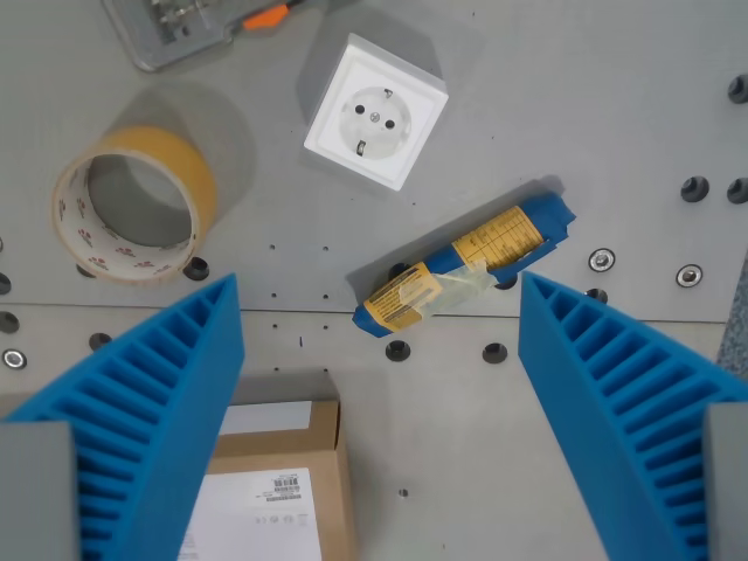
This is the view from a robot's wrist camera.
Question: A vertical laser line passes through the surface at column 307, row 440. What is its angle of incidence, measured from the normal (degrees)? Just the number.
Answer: 89

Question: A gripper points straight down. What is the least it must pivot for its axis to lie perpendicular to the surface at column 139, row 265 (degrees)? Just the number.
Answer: 90

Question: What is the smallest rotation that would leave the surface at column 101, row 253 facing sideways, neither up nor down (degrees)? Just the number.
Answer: 2

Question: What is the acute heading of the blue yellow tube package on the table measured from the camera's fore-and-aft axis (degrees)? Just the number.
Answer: 60

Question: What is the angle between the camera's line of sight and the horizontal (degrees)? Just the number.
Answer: 64

